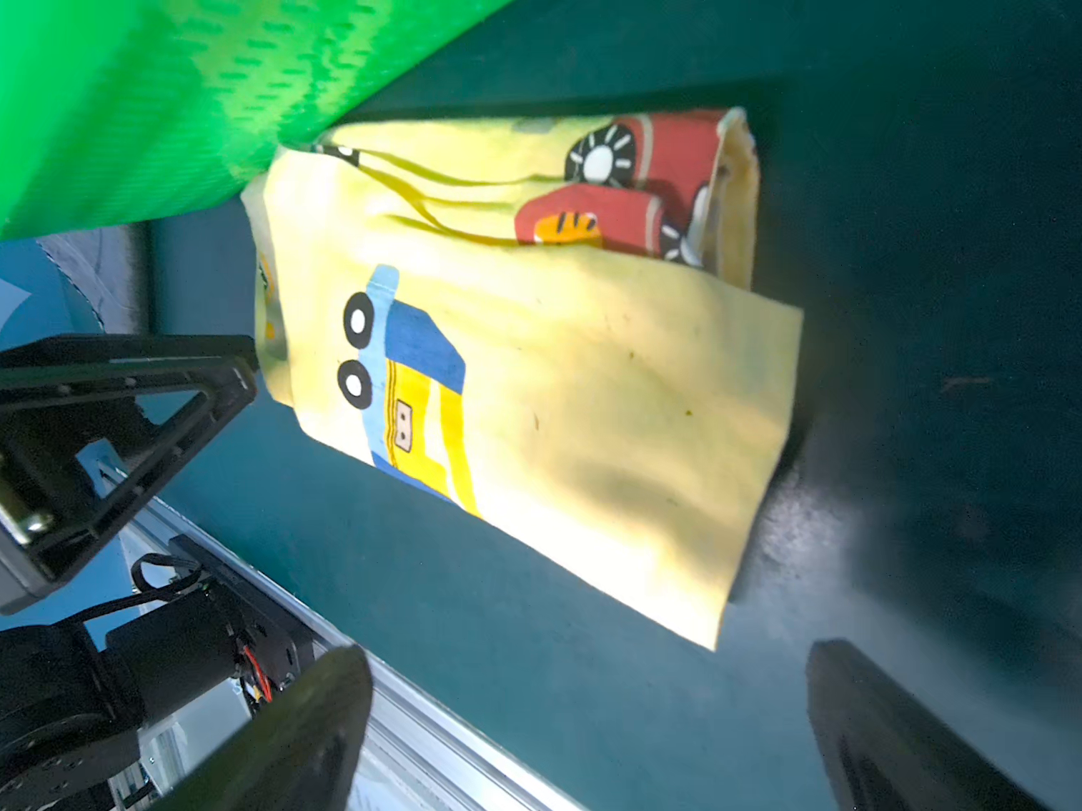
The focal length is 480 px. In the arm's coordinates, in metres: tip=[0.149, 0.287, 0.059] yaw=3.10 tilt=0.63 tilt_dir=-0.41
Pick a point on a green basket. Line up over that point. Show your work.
Green basket: at (112, 111)
Going straight down, the gripper lands at: (654, 595)
Offset right in the image ≈ -0.132 m
Offset up in the image ≈ 0.112 m
Image right, in the arm's axes = (cos(yaw), sin(yaw)) = (cos(3.10), sin(3.10)) = (-0.999, 0.042)
Image up, in the arm's axes = (-sin(yaw), cos(yaw)) = (-0.042, -0.999)
Move = offset right × image right + offset up × image up = -0.132 × (-0.999, 0.042) + 0.112 × (-0.042, -0.999) = (0.127, -0.117) m
New position = tip + move = (0.149, 0.287) + (0.127, -0.117) = (0.276, 0.170) m
Length of the move = √(0.127² + (-0.117)²) = 0.173 m
Already lined up (within 0.02 m)? 0.173 ≥ 0.02, so no
